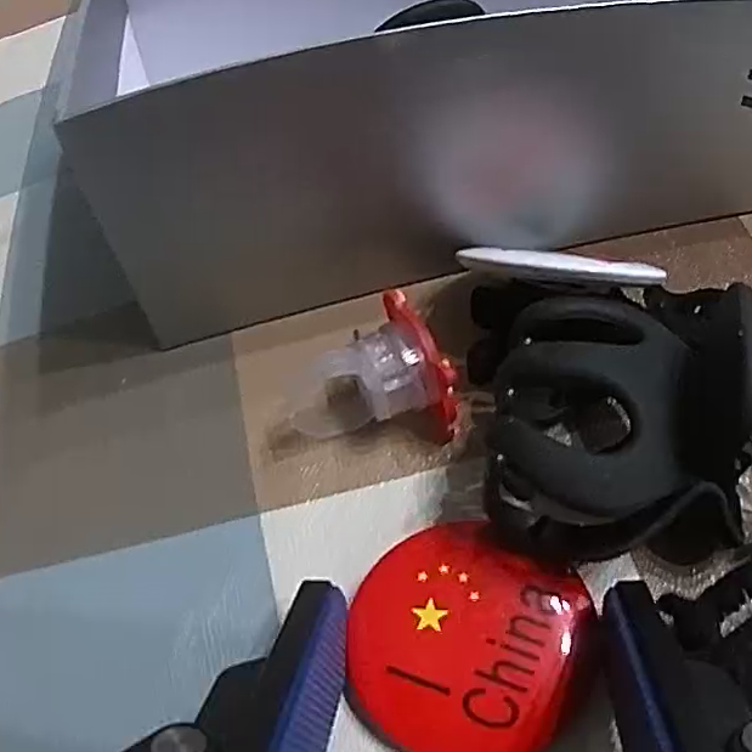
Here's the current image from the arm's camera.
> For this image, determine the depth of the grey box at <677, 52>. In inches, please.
About 5.1in from the camera.
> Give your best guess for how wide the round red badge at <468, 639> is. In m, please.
0.039m, roughly.
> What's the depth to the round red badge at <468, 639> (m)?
That's 0.118m.
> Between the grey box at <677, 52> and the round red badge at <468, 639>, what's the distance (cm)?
About 11.6cm apart.
